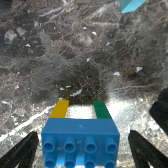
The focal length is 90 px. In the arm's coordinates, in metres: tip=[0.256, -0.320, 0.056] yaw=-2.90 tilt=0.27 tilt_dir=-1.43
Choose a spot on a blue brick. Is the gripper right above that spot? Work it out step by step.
Blue brick: pixel (80, 127)
Going straight down, the gripper lands at: (81, 134)
Error right in the picture ≈ -0.001 m
Error up in the picture ≈ 0.017 m
Picture right, in the arm's axes = (cos(yaw), sin(yaw)) = (cos(-2.90), sin(-2.90)) = (-0.971, -0.239)
Picture up, in the arm's axes = (-sin(yaw), cos(yaw)) = (0.239, -0.971)
Move = error right · picture right + error up · picture up = -0.001 · (-0.971, -0.239) + 0.017 · (0.239, -0.971) = (0.005, -0.016) m
Goal = tip + move = (0.256, -0.320) + (0.005, -0.016) = (0.261, -0.336) m
Distance to move = √(0.005² + (-0.016)²) = 0.017 m
Lined up (within 0.02 m)? 0.017 < 0.02, so yes
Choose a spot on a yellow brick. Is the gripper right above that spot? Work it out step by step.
Yellow brick: pixel (59, 109)
Going straight down, the gripper lands at: (81, 134)
Error right in the picture ≈ -0.026 m
Error up in the picture ≈ 0.018 m
Picture right, in the arm's axes = (cos(yaw), sin(yaw)) = (cos(-2.90), sin(-2.90)) = (-0.971, -0.239)
Picture up, in the arm's axes = (-sin(yaw), cos(yaw)) = (0.239, -0.971)
Move = error right · picture right + error up · picture up = -0.026 · (-0.971, -0.239) + 0.018 · (0.239, -0.971) = (0.030, -0.011) m
Goal = tip + move = (0.256, -0.320) + (0.030, -0.011) = (0.286, -0.331) m
Distance to move = √(0.030² + (-0.011)²) = 0.032 m
Lined up (within 0.02 m)? 0.032 ≥ 0.02, so no
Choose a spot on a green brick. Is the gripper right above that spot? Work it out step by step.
Green brick: pixel (102, 110)
Going straight down, the gripper lands at: (81, 134)
Error right in the picture ≈ 0.024 m
Error up in the picture ≈ 0.017 m
Picture right, in the arm's axes = (cos(yaw), sin(yaw)) = (cos(-2.90), sin(-2.90)) = (-0.971, -0.239)
Picture up, in the arm's axes = (-sin(yaw), cos(yaw)) = (0.239, -0.971)
Move = error right · picture right + error up · picture up = 0.024 · (-0.971, -0.239) + 0.017 · (0.239, -0.971) = (-0.019, -0.022) m
Goal = tip + move = (0.256, -0.320) + (-0.019, -0.022) = (0.237, -0.342) m
Distance to move = √((-0.019)² + (-0.022)²) = 0.029 m
Lined up (within 0.02 m)? 0.029 ≥ 0.02, so no
